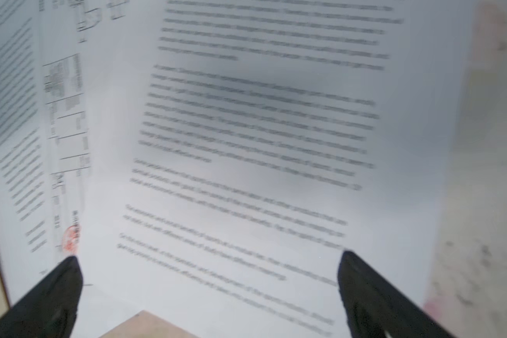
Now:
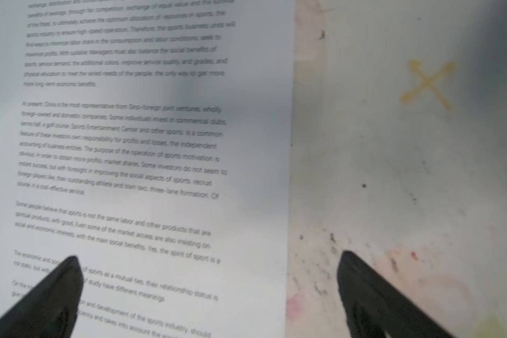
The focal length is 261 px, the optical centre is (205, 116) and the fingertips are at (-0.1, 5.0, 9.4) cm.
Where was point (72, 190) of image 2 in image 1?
[198, 157]
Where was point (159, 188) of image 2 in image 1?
[294, 170]
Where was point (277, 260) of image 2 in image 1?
[419, 262]
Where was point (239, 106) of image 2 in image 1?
[395, 103]
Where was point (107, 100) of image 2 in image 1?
[248, 75]
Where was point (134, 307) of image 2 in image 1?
[250, 280]
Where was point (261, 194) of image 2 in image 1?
[409, 193]
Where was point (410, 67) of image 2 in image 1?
out of view
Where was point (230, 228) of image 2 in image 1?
[368, 220]
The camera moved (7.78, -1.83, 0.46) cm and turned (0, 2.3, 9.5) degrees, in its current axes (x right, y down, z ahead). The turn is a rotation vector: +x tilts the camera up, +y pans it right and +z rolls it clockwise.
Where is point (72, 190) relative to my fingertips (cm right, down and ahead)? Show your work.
In image 1: (198, 157)
Lens distortion: small
With the camera's turn undone = (198, 157) rotated by (0, -2.3, -9.5) degrees = (194, 159)
Disparity in x = 194 - 72 = 122 px
Pixels from centre = 194 - 205 = -11 px
Depth = (focal length × move right - pixels from centre × move ahead) / disparity = (261 × 7.78 - (-11) × 0.46) / 122 = (2030.58 - (-5.06)) / 122 = 2035.64 / 122 = 16.7 cm
Right of the camera ≈ -8.5 cm
Down from the camera ≈ 4.4 cm
Offset = (right, down, depth) - fingertips = (-8.5, 4.4, 16.7) - (-0.1, 5.0, 9.4) = (-8.4, -0.6, 7.3) cm
Would the fingertips close on that exact spot? no
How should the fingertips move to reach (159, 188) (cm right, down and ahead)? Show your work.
In image 1: (294, 170)
Lens distortion: small
With the camera's turn undone = (294, 170) rotated by (0, -2.3, -9.5) degrees = (290, 155)
Disparity in x = 290 - 159 = 131 px
Pixels from centre = 290 - 205 = 85 px
Depth = (focal length × move right - pixels from centre × move ahead) / disparity = (261 × 7.78 - 85 × 0.46) / 131 = (2030.58 - 39.1) / 131 = 1991.48 / 131 = 15.2 cm
Right of the camera ≈ -2.7 cm
Down from the camera ≈ 3.9 cm
Offset = (right, down, depth) - fingertips = (-2.7, 3.9, 15.2) - (-0.1, 5.0, 9.4) = (-2.6, -1.1, 5.8) cm
Would the fingertips close on that exact spot? no
